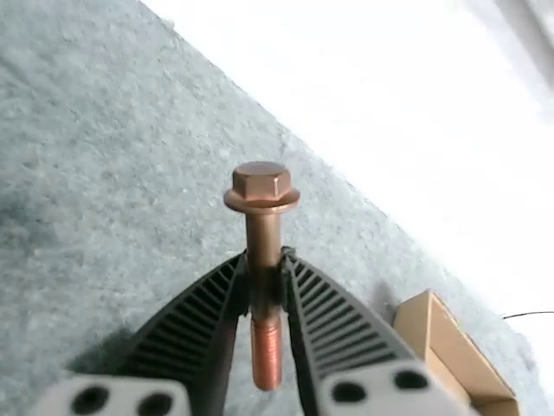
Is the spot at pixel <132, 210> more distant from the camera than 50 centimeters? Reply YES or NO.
NO

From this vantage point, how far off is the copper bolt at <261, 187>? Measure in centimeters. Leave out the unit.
10

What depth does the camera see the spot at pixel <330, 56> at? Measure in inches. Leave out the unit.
15

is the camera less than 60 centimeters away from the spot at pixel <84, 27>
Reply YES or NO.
YES

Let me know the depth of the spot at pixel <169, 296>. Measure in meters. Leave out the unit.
0.21

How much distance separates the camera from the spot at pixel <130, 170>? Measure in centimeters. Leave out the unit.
24

